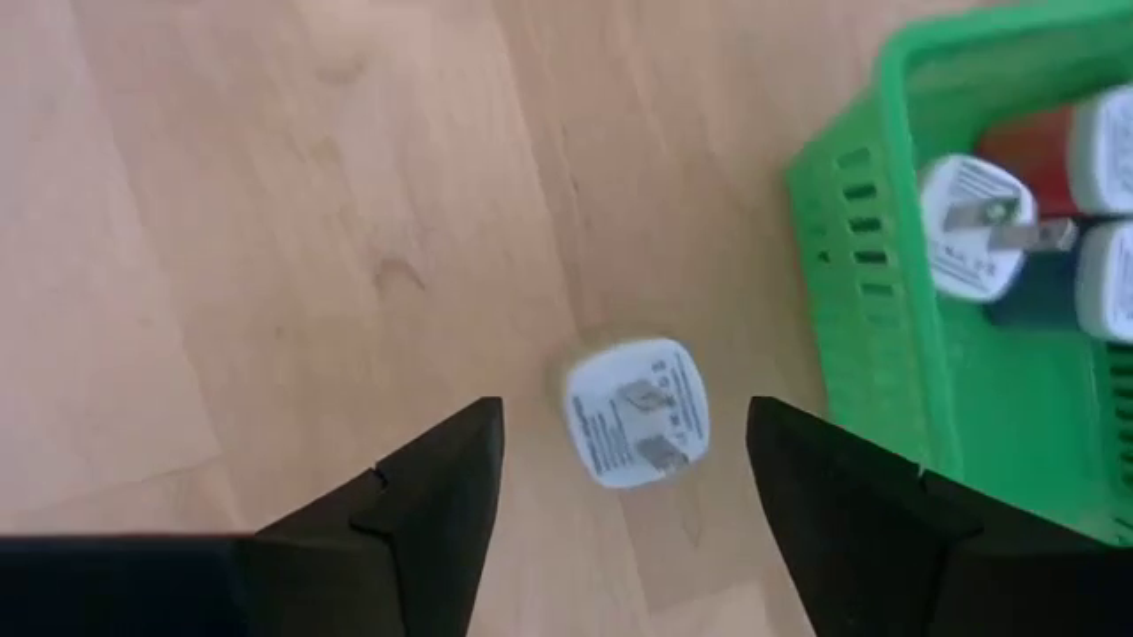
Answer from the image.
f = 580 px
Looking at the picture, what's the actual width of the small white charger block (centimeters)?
2.9 cm
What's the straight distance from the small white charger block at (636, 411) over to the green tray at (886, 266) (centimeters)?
5.8 cm
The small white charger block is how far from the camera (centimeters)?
12.1 cm
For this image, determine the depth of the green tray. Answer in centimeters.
11.5 cm
